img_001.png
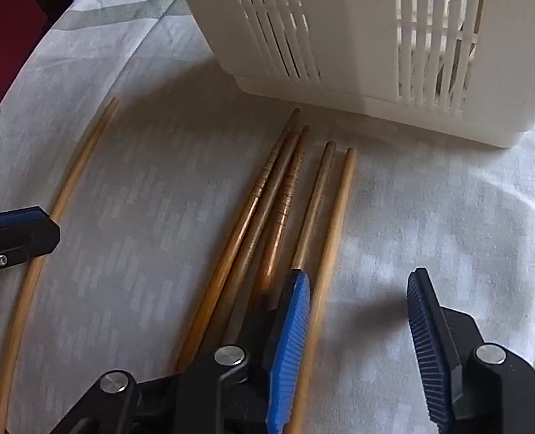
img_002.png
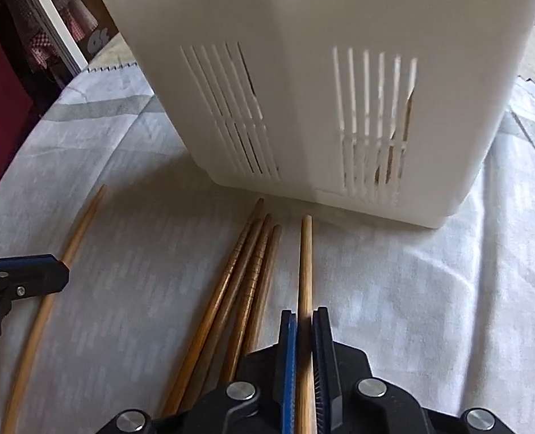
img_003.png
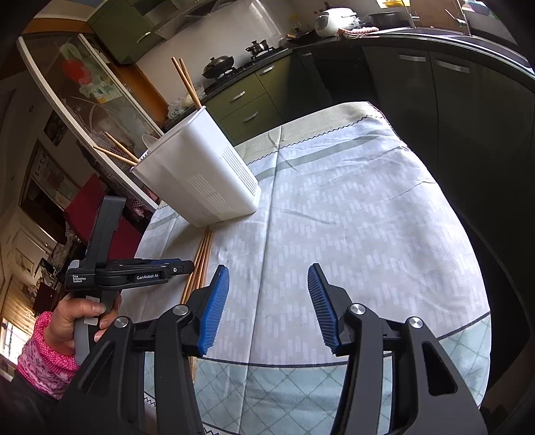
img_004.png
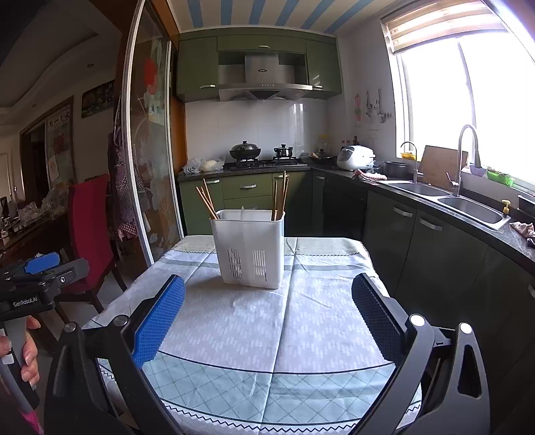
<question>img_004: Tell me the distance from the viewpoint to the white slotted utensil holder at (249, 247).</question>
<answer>15.7 inches</answer>
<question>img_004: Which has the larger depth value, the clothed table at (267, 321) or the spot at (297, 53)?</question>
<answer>the spot at (297, 53)</answer>
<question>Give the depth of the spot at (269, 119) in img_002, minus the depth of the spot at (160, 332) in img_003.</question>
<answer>2.7 inches</answer>
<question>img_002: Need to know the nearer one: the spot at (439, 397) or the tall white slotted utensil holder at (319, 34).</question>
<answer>the tall white slotted utensil holder at (319, 34)</answer>
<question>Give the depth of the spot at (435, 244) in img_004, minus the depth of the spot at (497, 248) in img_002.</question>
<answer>19.8 inches</answer>
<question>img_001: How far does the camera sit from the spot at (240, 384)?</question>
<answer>3.0 inches</answer>
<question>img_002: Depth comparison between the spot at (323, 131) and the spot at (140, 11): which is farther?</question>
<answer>the spot at (323, 131)</answer>
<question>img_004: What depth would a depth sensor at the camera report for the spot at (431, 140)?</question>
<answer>43.9 inches</answer>
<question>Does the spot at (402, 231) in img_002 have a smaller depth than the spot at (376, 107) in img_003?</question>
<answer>yep</answer>
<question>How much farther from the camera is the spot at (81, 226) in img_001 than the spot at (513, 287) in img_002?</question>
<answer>2.0 inches</answer>
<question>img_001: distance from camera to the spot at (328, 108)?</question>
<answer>6.3 inches</answer>
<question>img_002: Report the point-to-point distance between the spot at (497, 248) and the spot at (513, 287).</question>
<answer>0.8 inches</answer>
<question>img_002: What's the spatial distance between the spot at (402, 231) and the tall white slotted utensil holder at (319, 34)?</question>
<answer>4.2 inches</answer>
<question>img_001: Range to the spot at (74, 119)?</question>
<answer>8.5 inches</answer>
